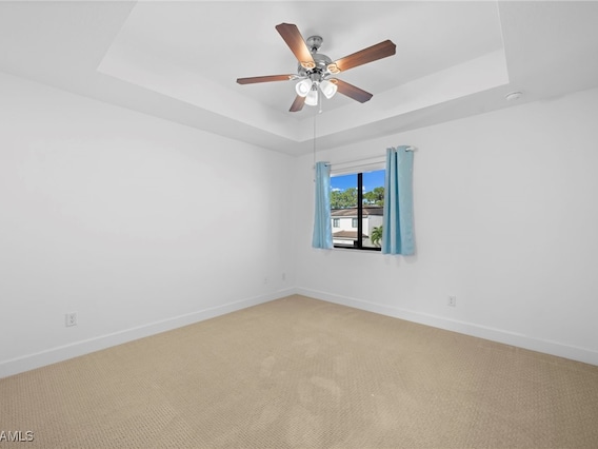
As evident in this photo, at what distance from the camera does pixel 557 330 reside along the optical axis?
2.67 m

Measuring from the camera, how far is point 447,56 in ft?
8.37

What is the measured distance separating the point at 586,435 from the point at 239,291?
11.1 ft

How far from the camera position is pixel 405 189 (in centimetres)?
354

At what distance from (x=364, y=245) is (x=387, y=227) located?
0.67 metres

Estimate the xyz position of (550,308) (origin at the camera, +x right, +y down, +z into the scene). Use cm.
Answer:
(227, 76, 271)

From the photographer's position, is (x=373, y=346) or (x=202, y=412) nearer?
(x=202, y=412)

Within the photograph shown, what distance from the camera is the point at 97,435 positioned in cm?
164

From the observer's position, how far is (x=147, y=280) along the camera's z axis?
3129mm

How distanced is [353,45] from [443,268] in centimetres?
245

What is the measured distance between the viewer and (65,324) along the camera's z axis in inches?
101

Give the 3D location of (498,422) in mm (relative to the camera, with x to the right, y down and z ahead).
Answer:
(1180, 1168, 1768)

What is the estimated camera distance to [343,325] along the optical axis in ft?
11.3

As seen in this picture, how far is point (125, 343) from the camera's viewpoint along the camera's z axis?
2.90m

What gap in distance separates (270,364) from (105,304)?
1669 mm

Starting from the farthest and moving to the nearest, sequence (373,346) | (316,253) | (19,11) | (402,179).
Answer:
1. (316,253)
2. (402,179)
3. (373,346)
4. (19,11)

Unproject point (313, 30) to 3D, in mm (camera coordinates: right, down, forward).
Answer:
(104, -1435, 2201)

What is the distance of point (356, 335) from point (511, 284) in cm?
159

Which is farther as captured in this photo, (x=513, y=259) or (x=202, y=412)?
(x=513, y=259)

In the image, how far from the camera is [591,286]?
253cm

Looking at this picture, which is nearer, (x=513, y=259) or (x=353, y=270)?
(x=513, y=259)

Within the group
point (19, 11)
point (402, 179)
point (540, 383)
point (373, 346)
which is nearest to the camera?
point (19, 11)

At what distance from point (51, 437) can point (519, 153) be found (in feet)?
13.5
